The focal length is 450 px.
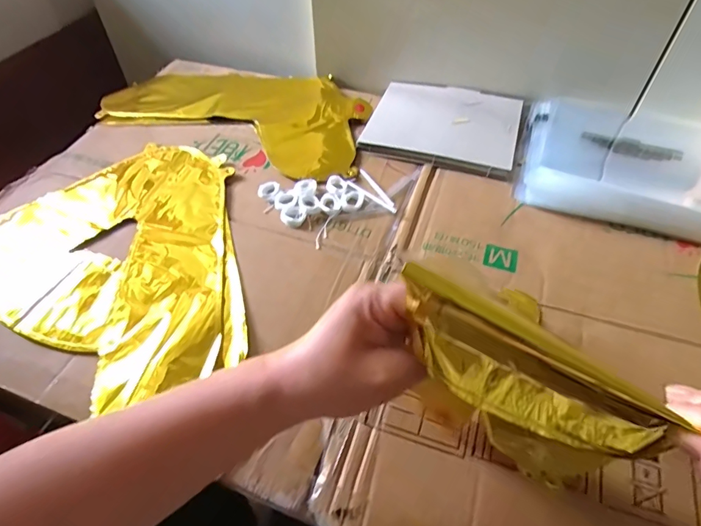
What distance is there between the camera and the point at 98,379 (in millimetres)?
377

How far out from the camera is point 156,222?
508mm

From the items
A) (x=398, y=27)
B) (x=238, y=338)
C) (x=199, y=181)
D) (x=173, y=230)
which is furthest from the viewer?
(x=398, y=27)

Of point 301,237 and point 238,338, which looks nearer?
point 238,338

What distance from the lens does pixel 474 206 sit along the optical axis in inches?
21.05

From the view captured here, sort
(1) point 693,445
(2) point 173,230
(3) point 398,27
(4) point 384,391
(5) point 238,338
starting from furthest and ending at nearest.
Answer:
(3) point 398,27 > (2) point 173,230 > (5) point 238,338 > (4) point 384,391 > (1) point 693,445

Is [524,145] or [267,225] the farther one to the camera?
[524,145]

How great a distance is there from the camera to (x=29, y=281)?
17.92 inches

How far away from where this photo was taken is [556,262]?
47.9 cm

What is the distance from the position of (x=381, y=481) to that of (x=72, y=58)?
0.824 m

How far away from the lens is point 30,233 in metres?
0.484

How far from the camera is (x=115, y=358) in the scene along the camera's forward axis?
0.395 meters

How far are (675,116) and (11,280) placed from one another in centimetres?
84.2

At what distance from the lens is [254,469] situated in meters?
0.344

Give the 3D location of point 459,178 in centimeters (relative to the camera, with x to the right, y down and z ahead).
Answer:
(13.5, -10.5, 56.9)

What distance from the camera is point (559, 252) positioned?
1.602 feet

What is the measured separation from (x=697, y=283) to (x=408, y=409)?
0.320 m

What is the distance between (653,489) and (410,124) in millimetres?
485

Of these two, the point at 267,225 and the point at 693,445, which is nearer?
the point at 693,445

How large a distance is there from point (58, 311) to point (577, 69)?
29.81 inches

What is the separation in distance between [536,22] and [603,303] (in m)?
0.451

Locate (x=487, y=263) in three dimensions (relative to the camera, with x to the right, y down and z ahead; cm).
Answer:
(14.3, 0.0, 47.6)

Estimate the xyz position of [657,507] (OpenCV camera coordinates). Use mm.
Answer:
(223, 178, 329)
